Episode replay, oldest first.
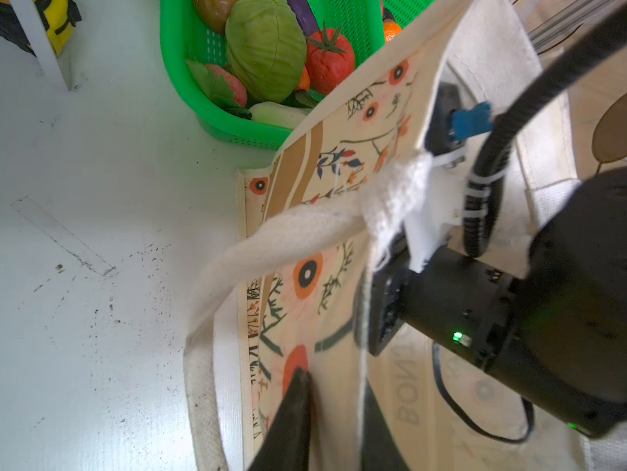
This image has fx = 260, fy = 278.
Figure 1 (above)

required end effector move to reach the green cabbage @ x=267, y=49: left: 6.2 cm; up: 12.7 cm; forward: 26.5 cm
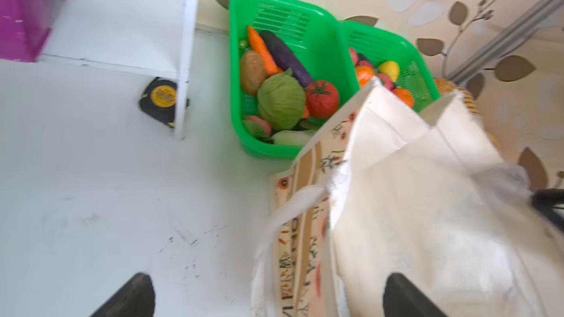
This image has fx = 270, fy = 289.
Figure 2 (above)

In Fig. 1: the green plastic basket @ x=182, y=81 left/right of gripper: left
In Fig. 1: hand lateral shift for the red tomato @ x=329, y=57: right: 0.4 cm
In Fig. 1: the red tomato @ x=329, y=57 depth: 34.6 cm
